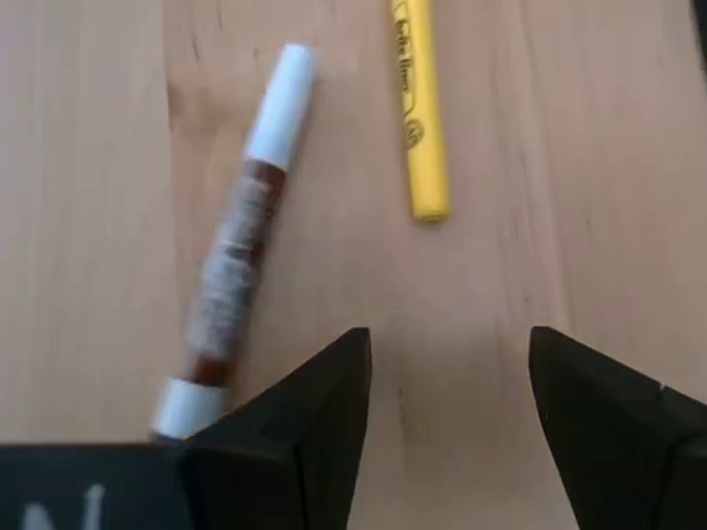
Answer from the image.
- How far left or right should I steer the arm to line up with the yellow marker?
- left by 8 millimeters
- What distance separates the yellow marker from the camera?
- approx. 118 millimeters
